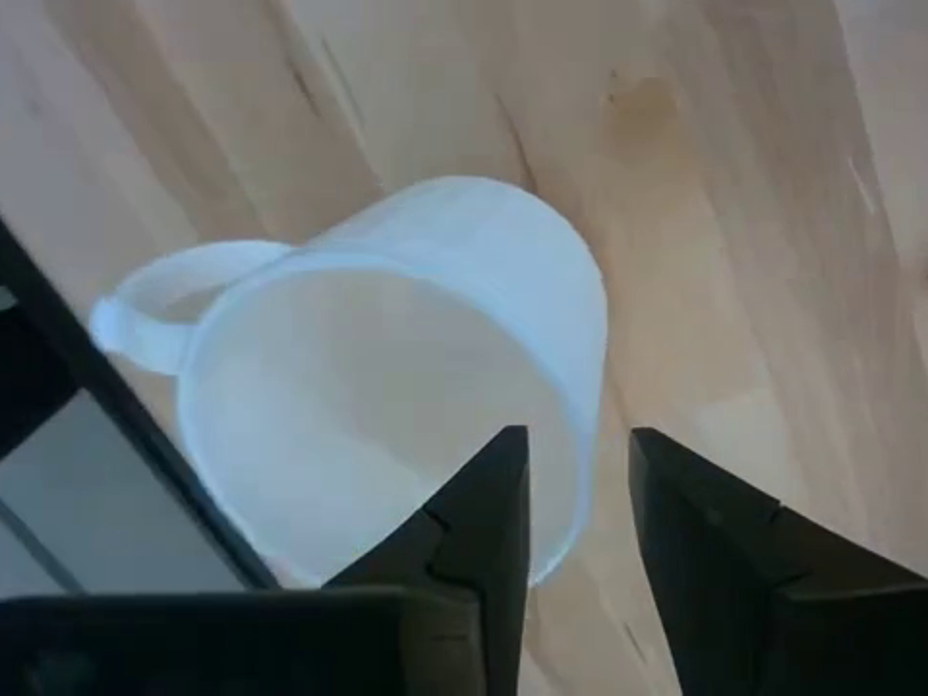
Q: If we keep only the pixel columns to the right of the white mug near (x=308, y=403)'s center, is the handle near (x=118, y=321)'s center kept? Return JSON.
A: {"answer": "no"}
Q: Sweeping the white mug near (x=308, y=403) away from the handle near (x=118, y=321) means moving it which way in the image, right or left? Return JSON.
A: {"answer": "right"}
